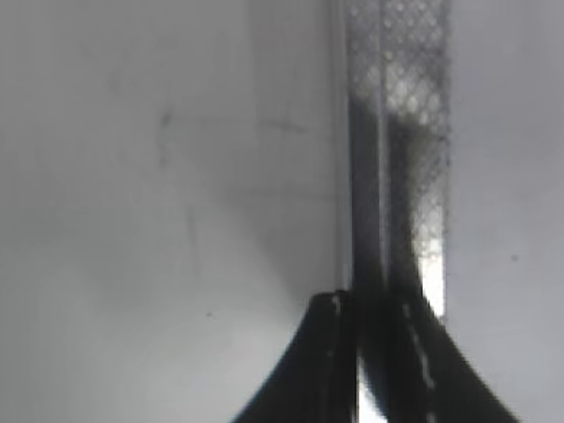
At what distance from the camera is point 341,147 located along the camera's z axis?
0.365 ft

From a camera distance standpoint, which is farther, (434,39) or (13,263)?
(13,263)

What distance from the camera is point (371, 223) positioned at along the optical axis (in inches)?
4.52

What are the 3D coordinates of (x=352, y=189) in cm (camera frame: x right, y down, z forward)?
(1.1, -0.3, 11.3)

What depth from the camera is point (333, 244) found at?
0.392 ft

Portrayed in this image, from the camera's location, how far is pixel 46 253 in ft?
0.408

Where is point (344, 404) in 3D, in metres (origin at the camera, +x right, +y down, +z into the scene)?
(0.007, 0.023, 0.085)

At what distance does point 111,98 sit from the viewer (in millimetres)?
115

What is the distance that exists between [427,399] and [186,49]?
0.063 metres

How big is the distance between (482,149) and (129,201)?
0.059m

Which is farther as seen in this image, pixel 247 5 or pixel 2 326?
pixel 2 326

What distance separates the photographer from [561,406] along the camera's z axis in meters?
0.130

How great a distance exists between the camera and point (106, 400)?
0.135 metres

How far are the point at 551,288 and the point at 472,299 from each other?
0.014 metres

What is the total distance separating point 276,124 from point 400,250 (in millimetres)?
29

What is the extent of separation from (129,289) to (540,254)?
71 mm

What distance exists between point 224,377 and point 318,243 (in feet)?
0.104

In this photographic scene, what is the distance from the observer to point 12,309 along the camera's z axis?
0.128 metres

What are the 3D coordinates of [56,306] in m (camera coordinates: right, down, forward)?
(-0.038, 0.016, 0.128)

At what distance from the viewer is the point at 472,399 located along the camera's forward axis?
0.279ft
